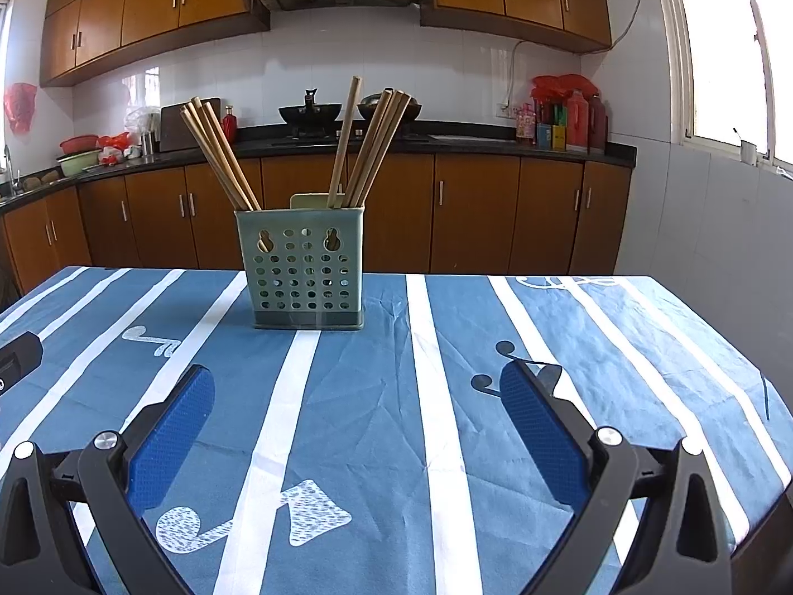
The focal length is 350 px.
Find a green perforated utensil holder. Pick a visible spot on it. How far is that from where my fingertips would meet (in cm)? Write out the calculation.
Where the fingertips would meet: pixel (361, 361), depth ≈ 12.9 cm
Green perforated utensil holder: pixel (301, 253), depth ≈ 35.4 cm
Ahead = object depth − fingertip depth = 35.4 − 12.9 = 22.5 cm
Right of the fingertips ≈ -6.0 cm
Down from the fingertips ≈ -5.0 cm
Straight-line distance = √(ahead² + right² + down²) = √(22.5² + (-6.0)² + (-5.0)²) = 23.8 cm
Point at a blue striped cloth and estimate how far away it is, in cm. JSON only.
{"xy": [347, 486], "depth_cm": 20.6}
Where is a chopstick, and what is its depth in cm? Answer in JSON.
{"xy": [357, 177], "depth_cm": 31.3}
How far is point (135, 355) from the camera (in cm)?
32.8
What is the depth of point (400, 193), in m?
1.480
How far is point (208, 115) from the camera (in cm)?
27.1
